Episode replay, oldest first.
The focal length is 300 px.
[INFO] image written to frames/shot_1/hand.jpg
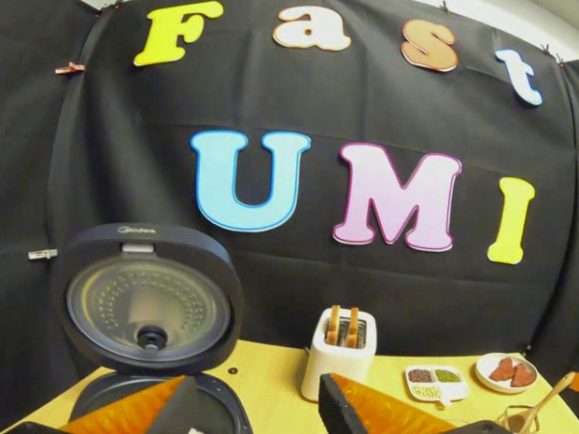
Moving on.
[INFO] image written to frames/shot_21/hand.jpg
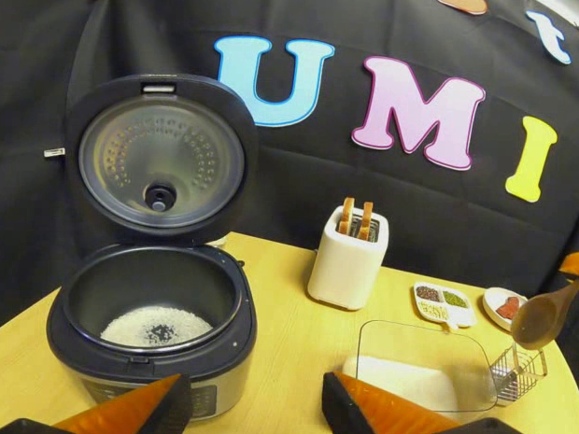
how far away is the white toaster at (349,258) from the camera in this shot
Roughly 51.0 centimeters.

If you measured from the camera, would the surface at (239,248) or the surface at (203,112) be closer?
The surface at (203,112).

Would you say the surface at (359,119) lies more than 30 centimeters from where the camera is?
Yes.

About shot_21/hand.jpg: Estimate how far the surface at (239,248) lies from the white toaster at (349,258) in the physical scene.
Roughly 32.6 centimeters.

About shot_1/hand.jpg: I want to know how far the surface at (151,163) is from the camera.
Roughly 78.9 centimeters.

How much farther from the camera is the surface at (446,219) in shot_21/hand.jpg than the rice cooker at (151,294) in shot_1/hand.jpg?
44.6 centimeters.

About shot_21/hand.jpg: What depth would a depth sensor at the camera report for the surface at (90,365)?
Roughly 18.2 centimeters.

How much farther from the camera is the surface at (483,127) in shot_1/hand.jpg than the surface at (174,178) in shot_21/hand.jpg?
36.7 centimeters.

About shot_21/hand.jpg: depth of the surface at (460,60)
Roughly 61.7 centimeters.

